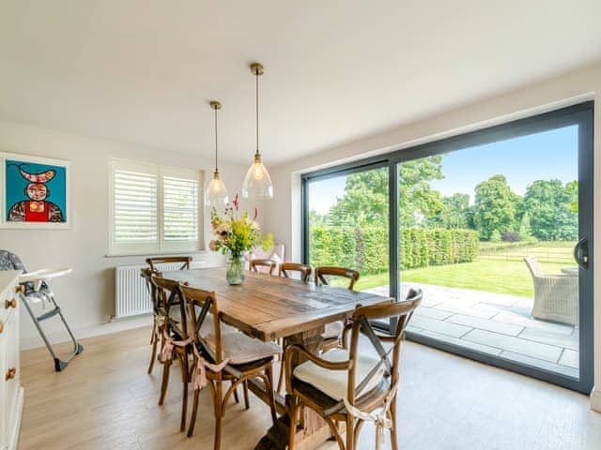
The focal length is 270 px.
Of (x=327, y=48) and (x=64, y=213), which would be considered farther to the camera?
(x=64, y=213)

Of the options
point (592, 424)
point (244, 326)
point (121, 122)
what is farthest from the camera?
point (121, 122)

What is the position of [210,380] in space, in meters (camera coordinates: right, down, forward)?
(-0.51, 0.89, 1.57)

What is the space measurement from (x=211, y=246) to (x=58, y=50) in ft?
5.33

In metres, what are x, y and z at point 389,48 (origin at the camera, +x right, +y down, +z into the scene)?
(0.58, -1.16, 1.79)

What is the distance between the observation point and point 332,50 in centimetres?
180

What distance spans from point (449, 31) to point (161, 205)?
3.88 meters

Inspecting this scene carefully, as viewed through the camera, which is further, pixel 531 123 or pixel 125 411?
pixel 531 123

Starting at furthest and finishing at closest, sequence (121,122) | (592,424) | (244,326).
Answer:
(121,122) > (592,424) > (244,326)

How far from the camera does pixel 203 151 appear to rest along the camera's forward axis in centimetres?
405

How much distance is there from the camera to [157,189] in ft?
13.1

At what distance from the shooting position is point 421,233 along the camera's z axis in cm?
319

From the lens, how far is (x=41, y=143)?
3119mm

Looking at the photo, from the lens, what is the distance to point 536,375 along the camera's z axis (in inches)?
91.1

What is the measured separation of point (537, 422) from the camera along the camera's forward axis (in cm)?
179

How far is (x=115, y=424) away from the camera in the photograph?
1.80m

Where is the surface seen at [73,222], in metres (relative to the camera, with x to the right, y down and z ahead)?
(-2.73, -0.03, 3.29)

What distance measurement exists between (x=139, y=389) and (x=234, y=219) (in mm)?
1565

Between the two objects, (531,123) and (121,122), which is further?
(121,122)

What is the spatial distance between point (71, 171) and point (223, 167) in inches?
78.3

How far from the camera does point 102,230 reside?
349cm

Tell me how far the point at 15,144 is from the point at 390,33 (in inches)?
153

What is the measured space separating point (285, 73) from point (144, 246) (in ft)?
10.2
